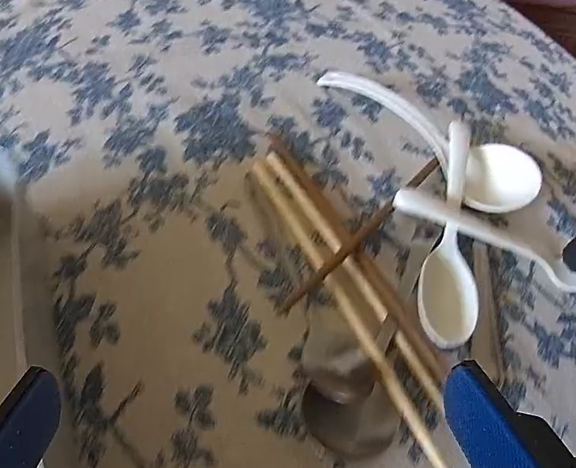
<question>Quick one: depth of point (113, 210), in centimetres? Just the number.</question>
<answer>24.7</answer>
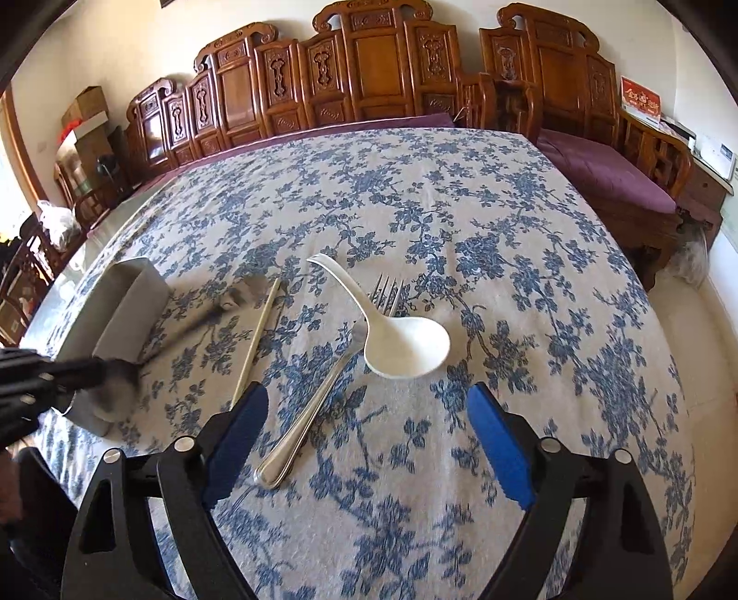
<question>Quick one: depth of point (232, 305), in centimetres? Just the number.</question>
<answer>25.6</answer>
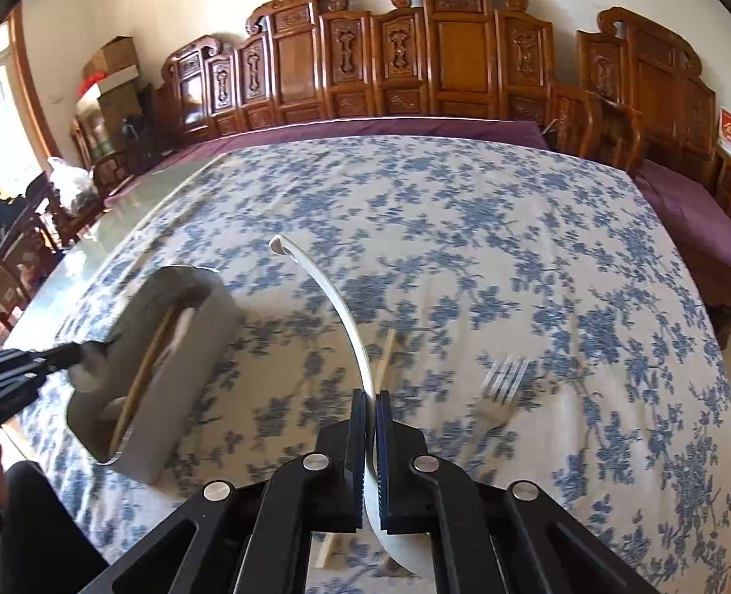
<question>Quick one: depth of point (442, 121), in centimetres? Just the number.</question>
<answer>98.6</answer>
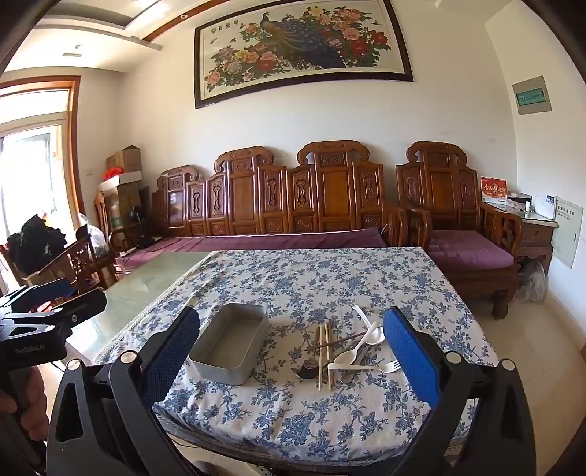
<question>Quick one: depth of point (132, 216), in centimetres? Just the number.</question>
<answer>169.5</answer>
